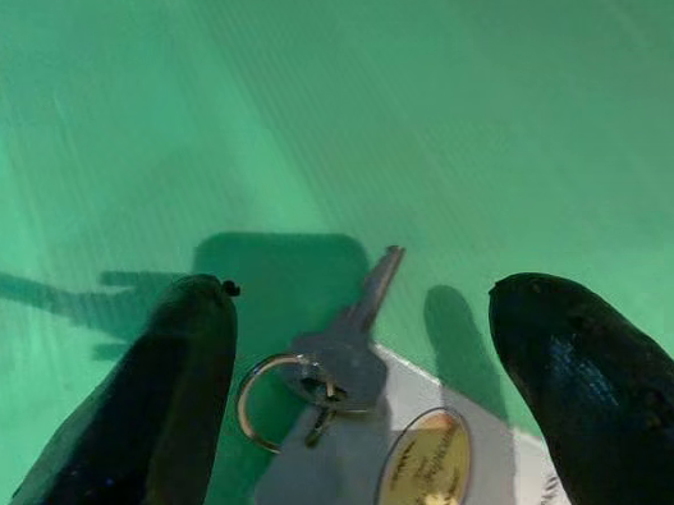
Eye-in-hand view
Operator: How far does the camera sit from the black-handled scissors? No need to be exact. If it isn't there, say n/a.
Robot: n/a
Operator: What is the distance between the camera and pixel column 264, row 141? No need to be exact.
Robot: approx. 6 inches
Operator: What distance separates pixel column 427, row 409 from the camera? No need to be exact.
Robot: approx. 5 inches
